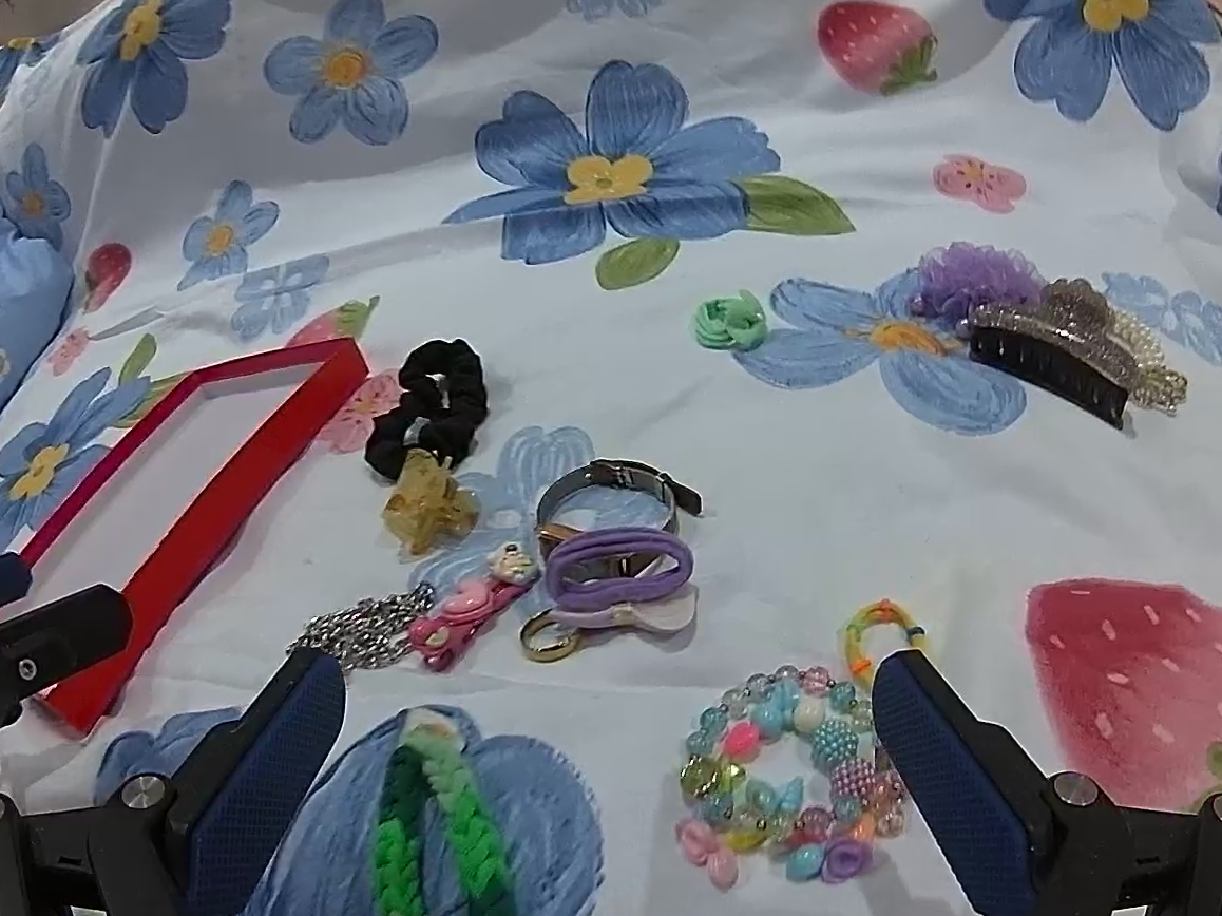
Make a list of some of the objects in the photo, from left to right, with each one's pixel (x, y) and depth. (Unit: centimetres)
silver metal chain: [370, 633], 23.7 cm
yellow claw clip: [427, 502], 26.8 cm
pink hair clip: [441, 635], 22.2 cm
black scrunchie: [442, 384], 34.3 cm
purple hair tie: [568, 593], 22.0 cm
colorful bead bracelet: [734, 812], 15.6 cm
green hair tie: [739, 322], 33.4 cm
purple hair tie: [953, 279], 30.0 cm

